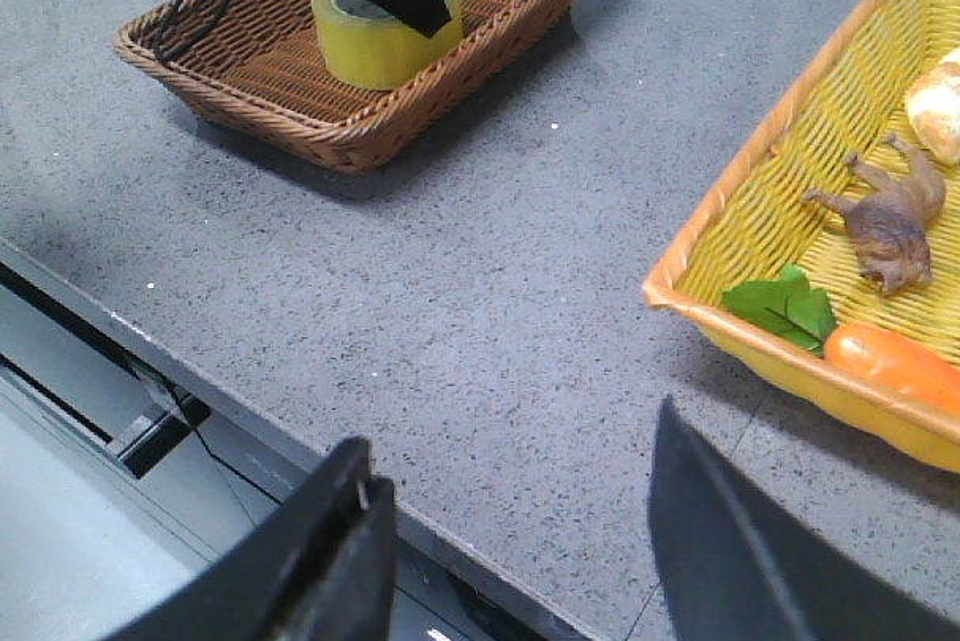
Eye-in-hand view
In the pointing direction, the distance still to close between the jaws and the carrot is two hundred fifteen millimetres.
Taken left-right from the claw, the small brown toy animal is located one hundred ninety-five millimetres right.
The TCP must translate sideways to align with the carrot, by one hundred sixty-one millimetres right.
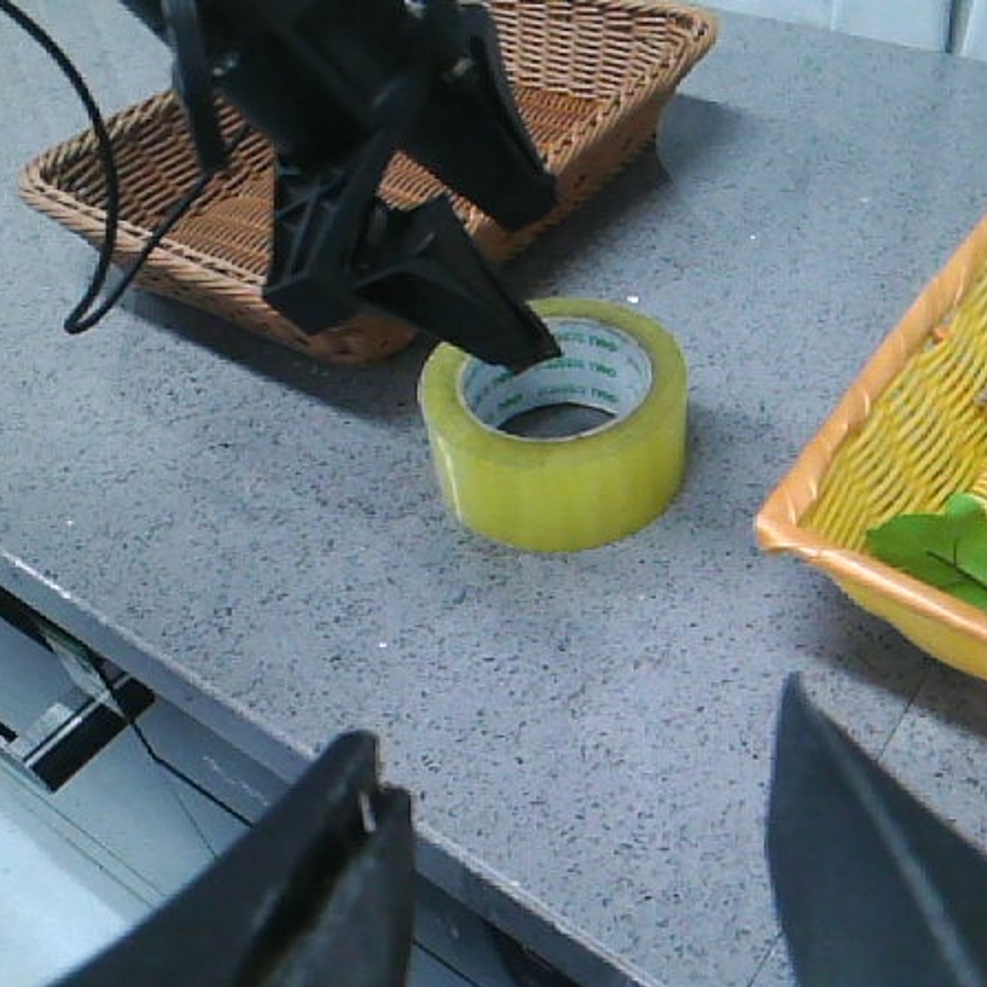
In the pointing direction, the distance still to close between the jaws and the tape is three hundred millimetres.
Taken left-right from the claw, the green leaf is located one hundred twenty-four millimetres right.
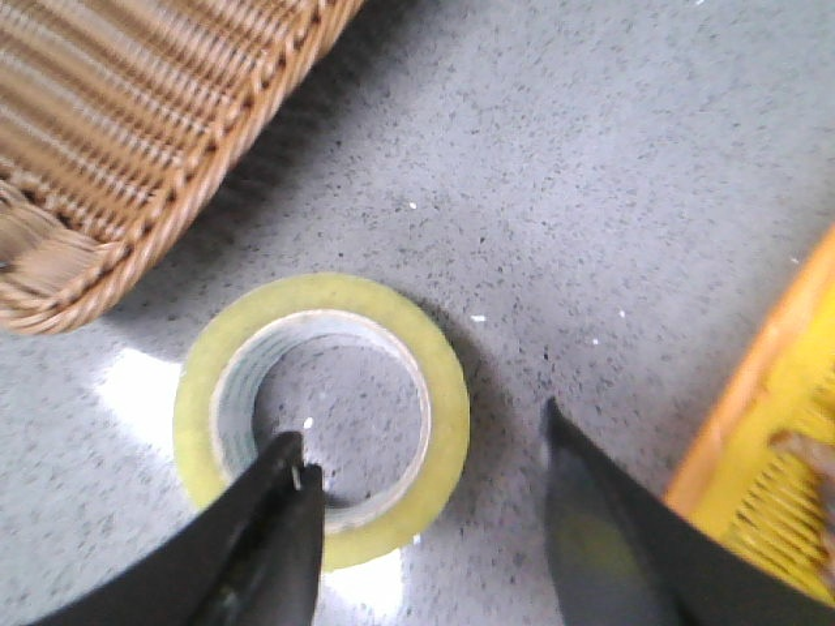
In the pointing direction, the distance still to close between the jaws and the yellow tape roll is one hundred twenty-nine millimetres.
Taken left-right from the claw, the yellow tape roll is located fifty-one millimetres left.
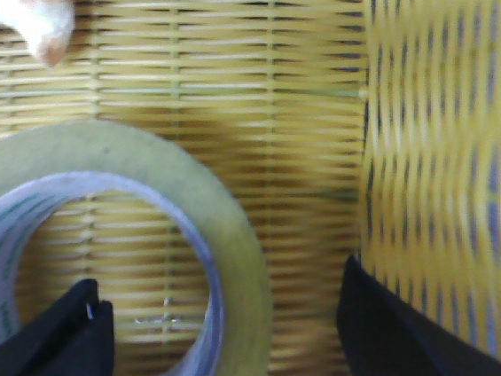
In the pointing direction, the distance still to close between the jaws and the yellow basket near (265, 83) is eighty-three millimetres.
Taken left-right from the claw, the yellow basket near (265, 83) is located seventeen millimetres right.
